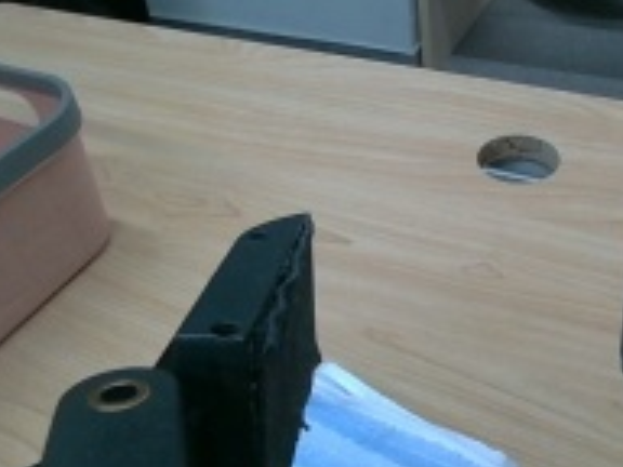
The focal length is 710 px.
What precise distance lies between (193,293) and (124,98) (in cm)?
22.3

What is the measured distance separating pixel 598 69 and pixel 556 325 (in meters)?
1.40

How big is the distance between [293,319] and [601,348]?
25.7 centimetres

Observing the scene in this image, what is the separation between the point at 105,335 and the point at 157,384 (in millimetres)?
304

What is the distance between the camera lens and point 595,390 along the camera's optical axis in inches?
11.28

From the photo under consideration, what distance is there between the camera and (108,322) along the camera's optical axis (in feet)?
1.20

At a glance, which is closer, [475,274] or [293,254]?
[293,254]

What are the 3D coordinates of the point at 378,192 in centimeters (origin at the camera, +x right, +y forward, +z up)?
(4.0, 41.1, 2.4)

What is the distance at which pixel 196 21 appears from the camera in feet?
5.97

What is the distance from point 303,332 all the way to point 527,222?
30.5cm

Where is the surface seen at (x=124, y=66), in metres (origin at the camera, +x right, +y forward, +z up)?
(-0.144, 0.577, 0.132)

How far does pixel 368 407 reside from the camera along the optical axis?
27.2 centimetres

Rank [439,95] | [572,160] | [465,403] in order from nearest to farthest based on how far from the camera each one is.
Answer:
[465,403] → [572,160] → [439,95]

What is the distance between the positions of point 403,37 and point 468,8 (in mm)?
274

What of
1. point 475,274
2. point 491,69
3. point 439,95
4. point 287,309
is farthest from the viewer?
point 491,69

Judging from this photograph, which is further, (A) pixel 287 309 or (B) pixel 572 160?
(B) pixel 572 160

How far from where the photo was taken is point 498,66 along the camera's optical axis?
1605mm

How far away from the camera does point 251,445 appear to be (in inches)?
2.91

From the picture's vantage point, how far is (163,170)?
46.0 cm

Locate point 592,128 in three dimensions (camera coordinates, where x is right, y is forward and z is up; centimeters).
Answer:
(17.8, 42.6, 6.7)

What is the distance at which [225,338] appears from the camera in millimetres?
72

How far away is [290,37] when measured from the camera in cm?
171.1

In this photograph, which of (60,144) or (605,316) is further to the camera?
(60,144)
